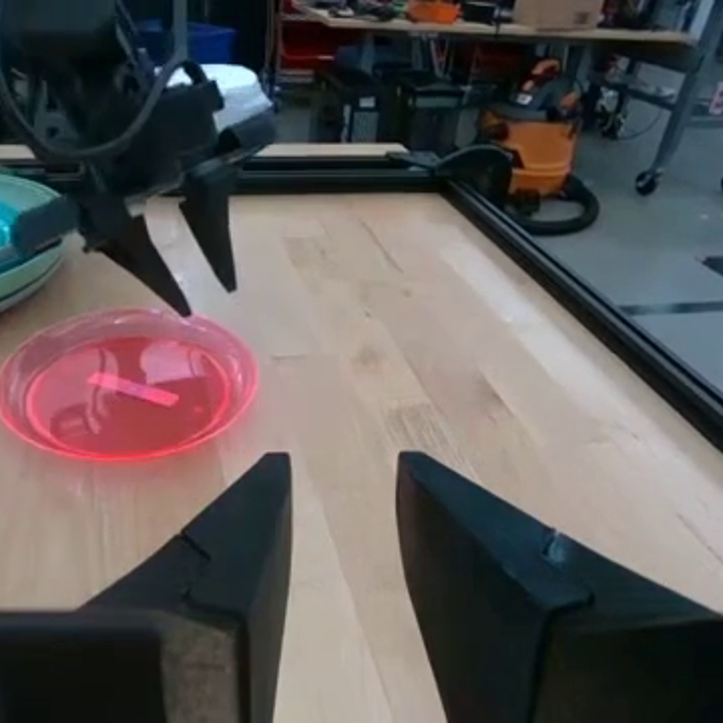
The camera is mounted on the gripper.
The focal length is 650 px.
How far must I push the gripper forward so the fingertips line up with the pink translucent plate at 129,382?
28.8 centimetres
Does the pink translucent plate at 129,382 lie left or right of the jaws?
Left
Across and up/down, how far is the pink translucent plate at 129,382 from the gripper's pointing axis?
Left by 10.4 centimetres; down by 9.8 centimetres
